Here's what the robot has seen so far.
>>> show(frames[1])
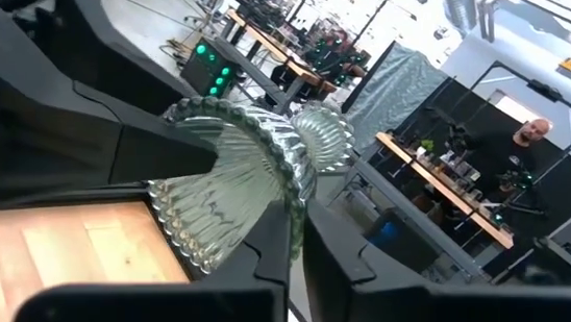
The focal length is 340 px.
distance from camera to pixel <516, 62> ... 3.71 m.
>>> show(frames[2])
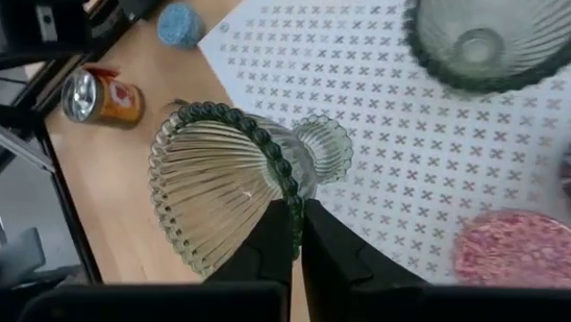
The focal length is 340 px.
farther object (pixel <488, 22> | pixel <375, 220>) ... Pixel <375, 220>.
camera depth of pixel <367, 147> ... 0.24 m.
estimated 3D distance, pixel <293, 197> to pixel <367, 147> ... 0.16 m.
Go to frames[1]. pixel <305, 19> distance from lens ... 3.84 m.
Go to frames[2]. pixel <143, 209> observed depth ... 0.52 m.
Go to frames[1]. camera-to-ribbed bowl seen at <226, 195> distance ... 0.14 m.
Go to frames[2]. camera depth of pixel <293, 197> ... 0.10 m.
